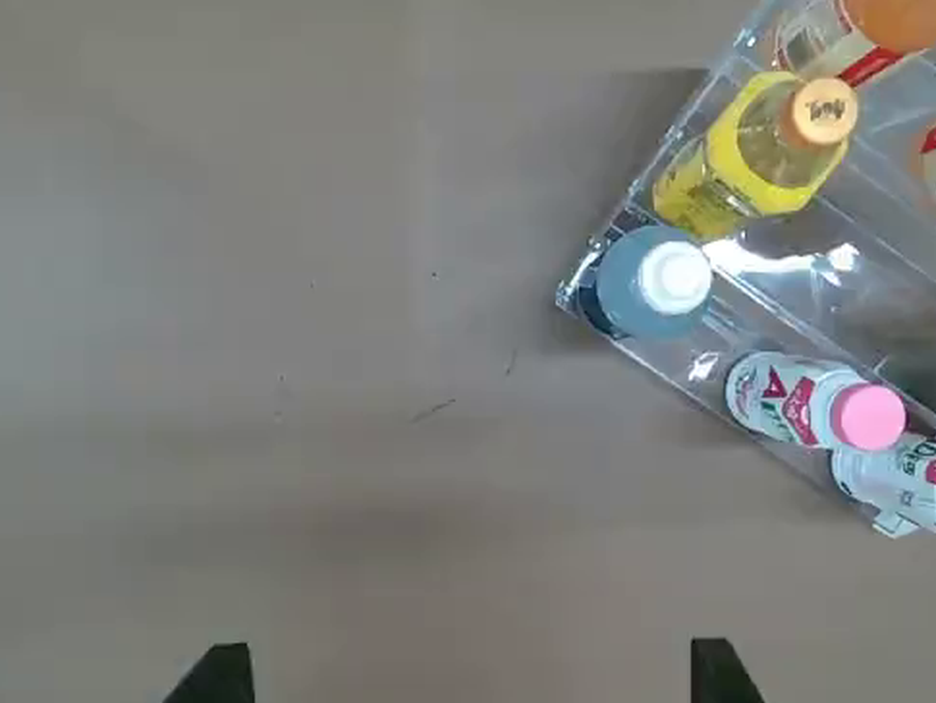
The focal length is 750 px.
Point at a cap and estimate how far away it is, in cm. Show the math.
Pixel: (867, 414)
Edge pixels: (833, 411), (905, 423)
Apparent span = √((905 − 833)² + (423 − 411)²) = 73 px
Real span ≈ 4.2 cm
Distance from the camera = focal length × real span ÷ apparent span = 750 × 4.2 ÷ 73 = 43.2 cm
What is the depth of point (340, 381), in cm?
62.8
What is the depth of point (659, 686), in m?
0.66
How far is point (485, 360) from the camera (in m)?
0.63
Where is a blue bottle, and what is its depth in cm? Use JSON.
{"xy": [647, 288], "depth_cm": 40.7}
